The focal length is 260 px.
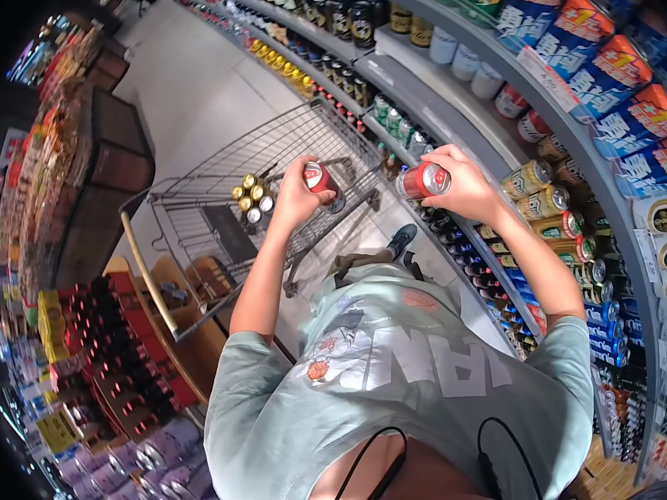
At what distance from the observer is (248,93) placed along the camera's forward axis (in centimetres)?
163.0

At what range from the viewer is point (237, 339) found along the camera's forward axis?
375 millimetres

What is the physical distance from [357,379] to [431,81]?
2.295ft

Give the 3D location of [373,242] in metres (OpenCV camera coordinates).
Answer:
(0.232, -0.046, 1.477)

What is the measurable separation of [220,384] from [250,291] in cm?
16.1

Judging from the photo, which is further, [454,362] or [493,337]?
[493,337]

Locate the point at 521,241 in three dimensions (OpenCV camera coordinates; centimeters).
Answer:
(26.7, -1.4, 29.4)

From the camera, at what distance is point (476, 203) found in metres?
0.32

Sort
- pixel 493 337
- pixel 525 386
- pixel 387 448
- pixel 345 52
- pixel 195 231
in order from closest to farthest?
pixel 387 448 → pixel 525 386 → pixel 345 52 → pixel 195 231 → pixel 493 337

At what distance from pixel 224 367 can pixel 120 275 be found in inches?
32.54

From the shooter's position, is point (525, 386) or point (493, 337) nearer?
point (525, 386)

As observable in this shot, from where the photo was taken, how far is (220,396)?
26.8 cm

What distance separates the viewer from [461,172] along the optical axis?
323 millimetres

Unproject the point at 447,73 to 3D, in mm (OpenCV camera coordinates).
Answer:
(273, -447, 479)

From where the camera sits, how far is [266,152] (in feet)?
3.13

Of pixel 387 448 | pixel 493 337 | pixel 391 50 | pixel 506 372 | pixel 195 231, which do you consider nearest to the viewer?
pixel 387 448

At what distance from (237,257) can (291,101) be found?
116.5 cm

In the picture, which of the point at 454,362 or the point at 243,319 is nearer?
the point at 454,362

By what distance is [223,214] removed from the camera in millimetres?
948

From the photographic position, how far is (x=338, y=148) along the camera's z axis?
104.4 cm

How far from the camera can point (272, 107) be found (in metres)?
1.54

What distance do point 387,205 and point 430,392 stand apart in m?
1.32

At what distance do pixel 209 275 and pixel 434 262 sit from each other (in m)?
1.29
